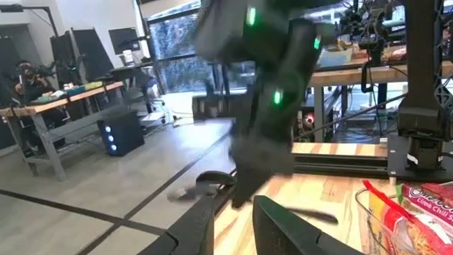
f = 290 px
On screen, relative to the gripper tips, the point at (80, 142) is higher.
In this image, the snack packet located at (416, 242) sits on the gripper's right.
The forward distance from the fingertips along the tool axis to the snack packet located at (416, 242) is 14.0 cm.
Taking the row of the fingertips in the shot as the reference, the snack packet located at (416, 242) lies below it.
